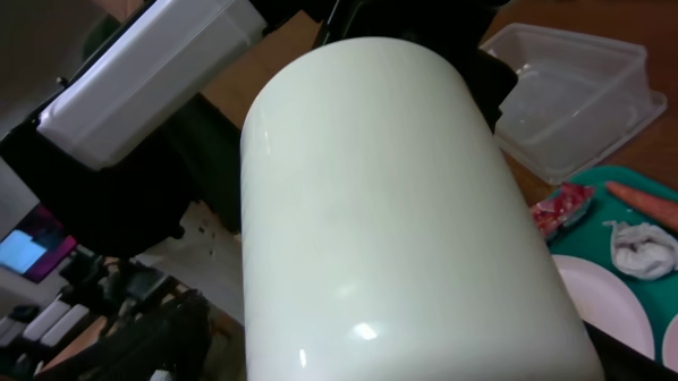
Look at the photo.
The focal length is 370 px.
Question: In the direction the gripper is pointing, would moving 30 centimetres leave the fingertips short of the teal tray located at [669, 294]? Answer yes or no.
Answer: No.

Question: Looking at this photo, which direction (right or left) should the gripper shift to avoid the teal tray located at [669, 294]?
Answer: left

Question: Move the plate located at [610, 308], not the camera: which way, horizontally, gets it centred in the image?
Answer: left

